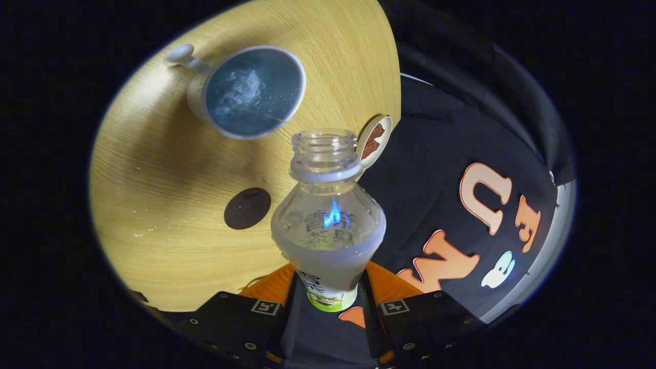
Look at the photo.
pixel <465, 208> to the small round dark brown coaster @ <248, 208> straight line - 74.8 cm.
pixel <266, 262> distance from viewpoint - 48.5 cm.
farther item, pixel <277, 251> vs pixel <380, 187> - Pixel <380, 187>.
